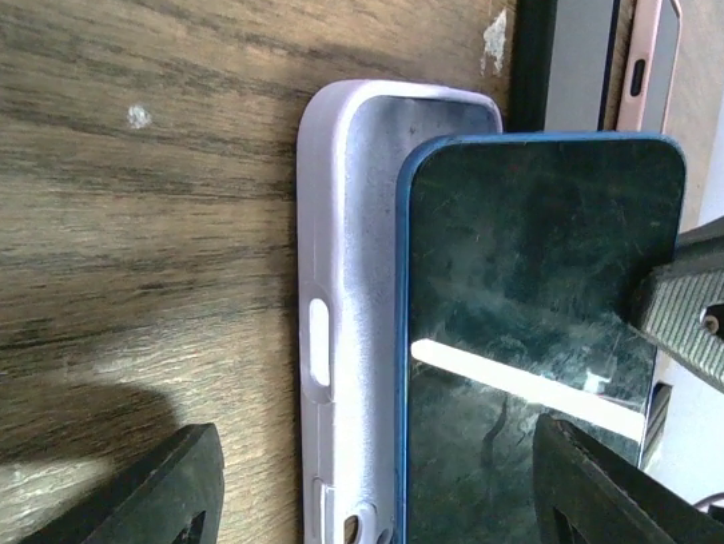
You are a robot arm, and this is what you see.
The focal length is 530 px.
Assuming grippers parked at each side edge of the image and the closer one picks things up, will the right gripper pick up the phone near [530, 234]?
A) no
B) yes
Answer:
B) yes
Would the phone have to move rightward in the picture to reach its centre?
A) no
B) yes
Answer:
A) no
